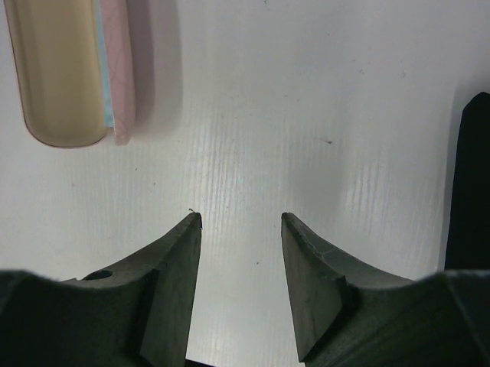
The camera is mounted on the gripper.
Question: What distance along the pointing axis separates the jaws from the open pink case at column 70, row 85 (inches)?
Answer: 5.0 inches

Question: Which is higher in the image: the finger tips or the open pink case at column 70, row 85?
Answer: the open pink case at column 70, row 85

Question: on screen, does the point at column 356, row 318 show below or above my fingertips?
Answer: below

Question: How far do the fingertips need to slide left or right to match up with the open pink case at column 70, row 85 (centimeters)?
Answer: left by 13.6 centimeters

